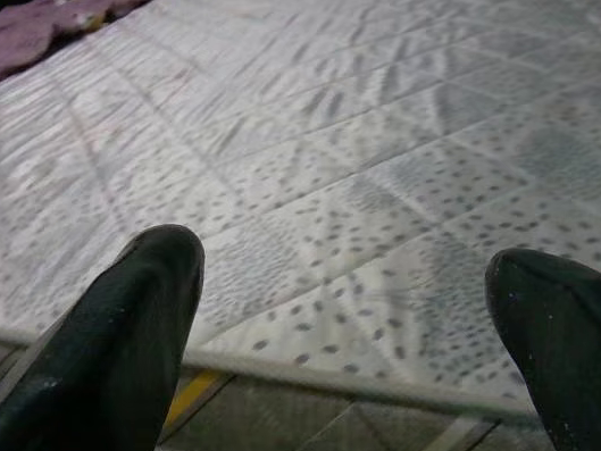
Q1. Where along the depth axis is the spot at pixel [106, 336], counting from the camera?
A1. 6.2 centimeters

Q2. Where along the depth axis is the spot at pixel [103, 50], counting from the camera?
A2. 88.1 centimeters

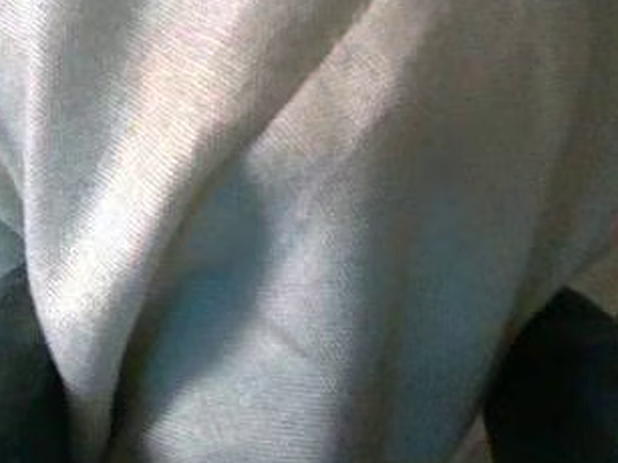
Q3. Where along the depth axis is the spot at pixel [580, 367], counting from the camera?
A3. 7.6 centimeters

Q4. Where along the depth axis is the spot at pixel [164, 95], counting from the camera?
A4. 6.3 centimeters

